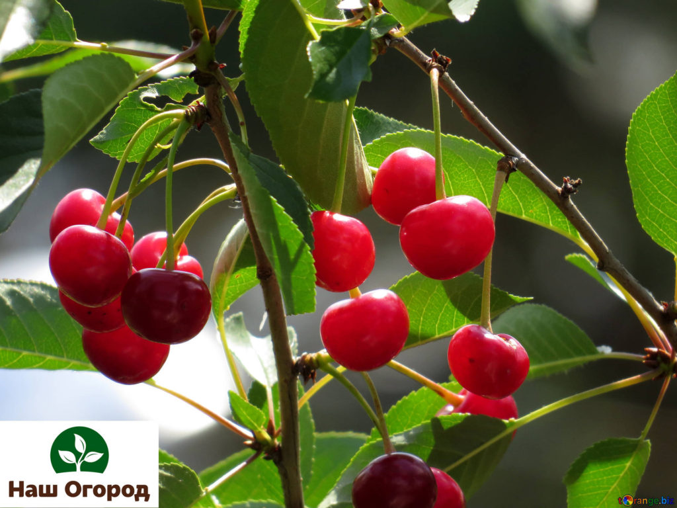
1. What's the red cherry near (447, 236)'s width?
0.020 meters
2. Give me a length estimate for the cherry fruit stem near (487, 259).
0.037 meters
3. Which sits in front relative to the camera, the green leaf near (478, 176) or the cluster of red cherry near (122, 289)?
The cluster of red cherry
